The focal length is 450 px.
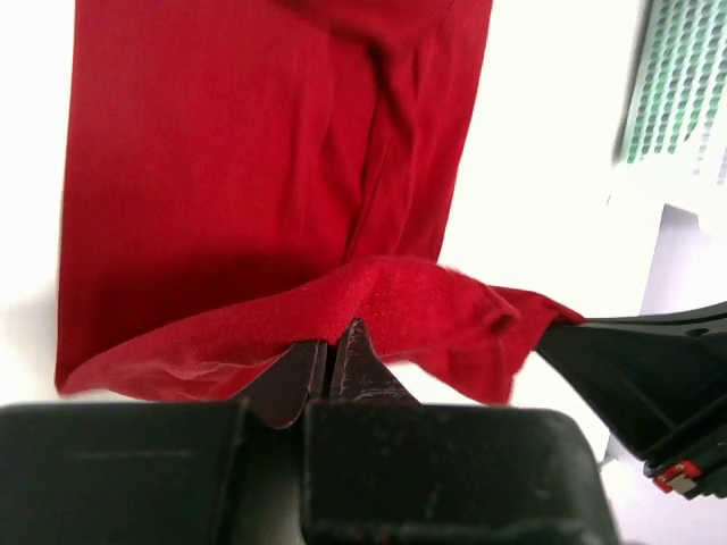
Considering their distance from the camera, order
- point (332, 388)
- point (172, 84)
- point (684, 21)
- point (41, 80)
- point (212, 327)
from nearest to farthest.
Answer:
1. point (332, 388)
2. point (212, 327)
3. point (41, 80)
4. point (172, 84)
5. point (684, 21)

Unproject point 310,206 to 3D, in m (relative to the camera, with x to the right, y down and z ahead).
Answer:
(-0.027, -0.044, 0.275)

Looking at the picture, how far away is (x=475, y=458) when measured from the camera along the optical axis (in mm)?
32

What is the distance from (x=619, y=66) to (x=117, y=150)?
0.491 meters

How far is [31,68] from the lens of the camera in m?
0.187

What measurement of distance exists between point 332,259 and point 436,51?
153 mm

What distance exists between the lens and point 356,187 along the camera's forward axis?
0.943 ft

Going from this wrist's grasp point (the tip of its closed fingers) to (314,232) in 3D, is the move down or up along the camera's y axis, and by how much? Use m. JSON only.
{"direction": "up", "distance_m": 0.045}

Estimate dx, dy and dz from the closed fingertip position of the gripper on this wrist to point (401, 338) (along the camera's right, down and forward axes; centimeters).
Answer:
(2.4, 0.8, 2.8)

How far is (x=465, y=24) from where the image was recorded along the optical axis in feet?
0.980

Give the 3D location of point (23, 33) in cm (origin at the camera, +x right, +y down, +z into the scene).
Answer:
(-13.7, -10.1, 18.3)

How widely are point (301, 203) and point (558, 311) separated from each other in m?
0.158

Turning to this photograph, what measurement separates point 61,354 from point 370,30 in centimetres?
23.8

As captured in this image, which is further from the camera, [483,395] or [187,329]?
[483,395]

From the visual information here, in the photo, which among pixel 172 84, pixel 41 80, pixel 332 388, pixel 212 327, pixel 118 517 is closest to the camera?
pixel 118 517

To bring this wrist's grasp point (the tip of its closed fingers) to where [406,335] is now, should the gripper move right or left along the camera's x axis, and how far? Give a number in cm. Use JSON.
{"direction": "right", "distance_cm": 2.6}

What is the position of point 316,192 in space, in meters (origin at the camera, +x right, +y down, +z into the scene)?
(-0.024, -0.052, 0.275)

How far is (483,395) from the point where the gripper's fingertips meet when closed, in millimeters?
112

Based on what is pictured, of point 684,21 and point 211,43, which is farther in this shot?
point 684,21

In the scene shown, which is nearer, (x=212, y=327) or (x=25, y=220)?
(x=212, y=327)

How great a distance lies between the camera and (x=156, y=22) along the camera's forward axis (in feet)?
0.676

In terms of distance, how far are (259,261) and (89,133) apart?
10.6cm

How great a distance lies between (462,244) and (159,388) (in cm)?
26.4

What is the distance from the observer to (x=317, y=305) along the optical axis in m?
0.141

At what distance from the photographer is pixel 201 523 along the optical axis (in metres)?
0.033

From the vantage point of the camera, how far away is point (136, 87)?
20.7cm

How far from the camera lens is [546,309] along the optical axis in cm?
23.7
